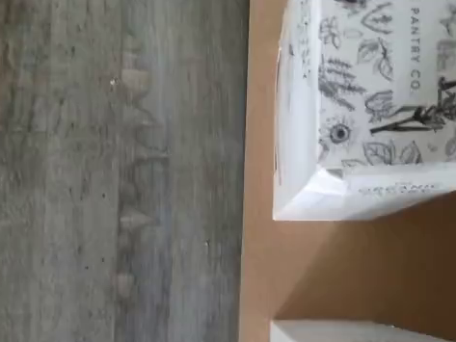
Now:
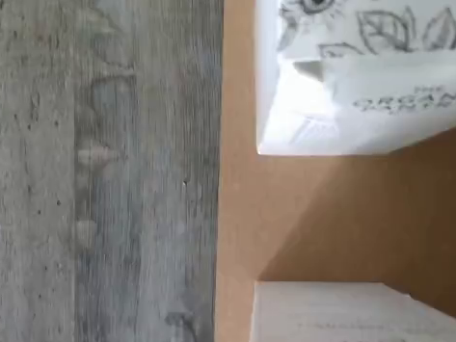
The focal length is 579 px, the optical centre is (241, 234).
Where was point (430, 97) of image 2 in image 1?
[404, 187]
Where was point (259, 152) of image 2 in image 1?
[274, 218]
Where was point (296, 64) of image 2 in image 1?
[327, 170]
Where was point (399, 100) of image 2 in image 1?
[386, 189]
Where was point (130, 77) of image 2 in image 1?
[164, 159]
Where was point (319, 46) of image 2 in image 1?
[341, 161]
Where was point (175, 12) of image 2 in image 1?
[201, 109]
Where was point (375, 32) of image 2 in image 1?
[373, 153]
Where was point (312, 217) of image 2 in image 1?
[315, 269]
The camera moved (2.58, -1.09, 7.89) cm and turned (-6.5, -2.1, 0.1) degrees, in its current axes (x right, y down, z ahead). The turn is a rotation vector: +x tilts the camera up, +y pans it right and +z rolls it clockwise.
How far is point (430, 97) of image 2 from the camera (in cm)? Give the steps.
Same point in image 1: (404, 187)
Lens distortion: small
Without the rotation = (404, 187) rotated by (6.5, 2.1, -0.1) degrees = (430, 119)
Parallax in y = 119 − 97 = 22 px
Pixels from centre = 119 − 234 = -115 px
Depth = (focal length × move down − pixels from centre × move ahead) ÷ parallax = (579 × (-1.09) − (-115) × 7.89) ÷ 22 = (-631.11 − (-907.35)) ÷ 22 = 276.24 ÷ 22 = 12.6 cm
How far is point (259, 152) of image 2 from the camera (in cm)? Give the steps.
Same point in image 1: (274, 218)
Lens distortion: small
Without the rotation = (274, 218) rotated by (6.5, 2.1, -0.1) degrees = (296, 152)
Parallax in x = 296 − 259 = 37 px
Pixels from centre = 296 − 241 = 55 px
Depth = (focal length × move right − pixels from centre × move ahead) ÷ parallax = (579 × 2.58 − 55 × 7.89) ÷ 37 = (1493.82 − 433.95) ÷ 37 = 1059.87 ÷ 37 = 28.6 cm
